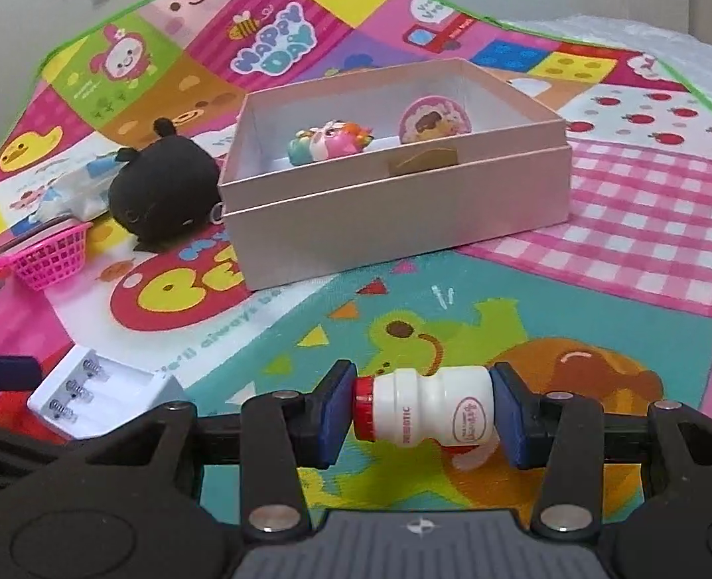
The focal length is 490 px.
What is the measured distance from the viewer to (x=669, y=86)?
455 millimetres

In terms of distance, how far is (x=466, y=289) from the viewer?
25.0cm

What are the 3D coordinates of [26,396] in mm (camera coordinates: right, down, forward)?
(-190, 63, 233)

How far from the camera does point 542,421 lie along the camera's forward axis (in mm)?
93

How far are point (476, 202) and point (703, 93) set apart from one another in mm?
425

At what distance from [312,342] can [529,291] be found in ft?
0.36

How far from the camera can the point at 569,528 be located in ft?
0.17

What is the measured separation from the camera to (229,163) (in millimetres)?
279

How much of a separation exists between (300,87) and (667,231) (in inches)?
12.27

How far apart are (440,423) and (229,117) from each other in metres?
0.57

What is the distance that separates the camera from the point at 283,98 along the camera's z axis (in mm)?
404

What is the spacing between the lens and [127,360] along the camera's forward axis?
9.77 inches

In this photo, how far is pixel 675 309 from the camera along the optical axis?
19.9 centimetres

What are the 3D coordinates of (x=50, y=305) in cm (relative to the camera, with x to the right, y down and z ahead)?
(-22.2, 1.5, 30.8)

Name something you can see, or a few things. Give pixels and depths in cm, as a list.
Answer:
- play mat (645, 219): 26.7 cm
- pink box (401, 199): 26.0 cm
- small white bottle (424, 415): 12.6 cm

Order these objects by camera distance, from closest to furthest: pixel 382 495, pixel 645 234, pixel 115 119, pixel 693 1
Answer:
pixel 382 495, pixel 645 234, pixel 115 119, pixel 693 1

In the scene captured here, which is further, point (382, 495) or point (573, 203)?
point (573, 203)

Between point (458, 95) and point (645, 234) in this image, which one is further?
point (458, 95)
